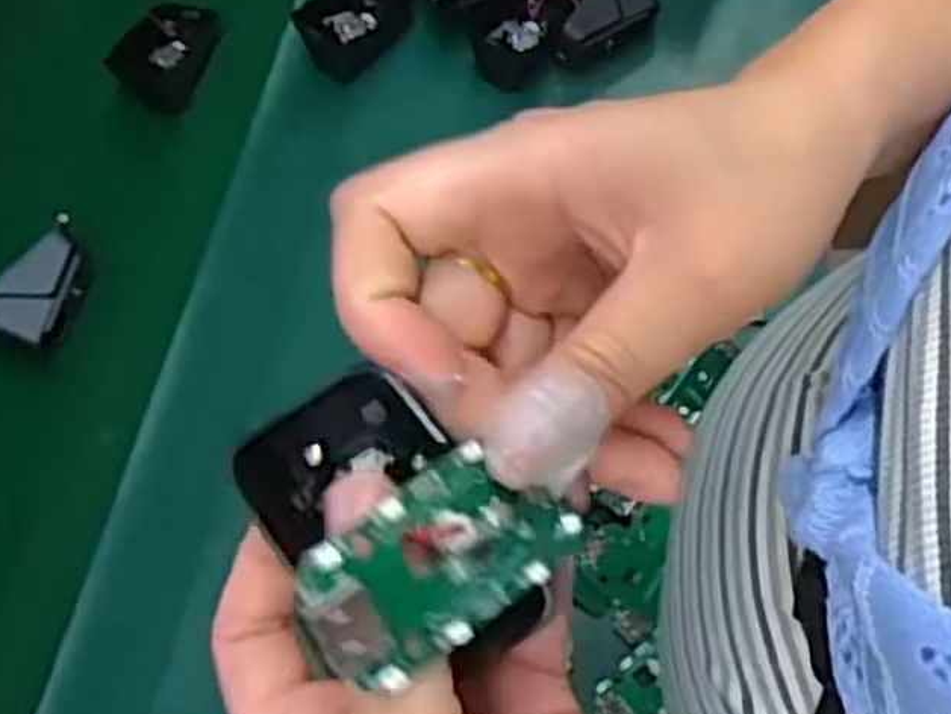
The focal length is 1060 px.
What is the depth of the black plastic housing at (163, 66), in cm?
65.3
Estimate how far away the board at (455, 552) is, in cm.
20.6
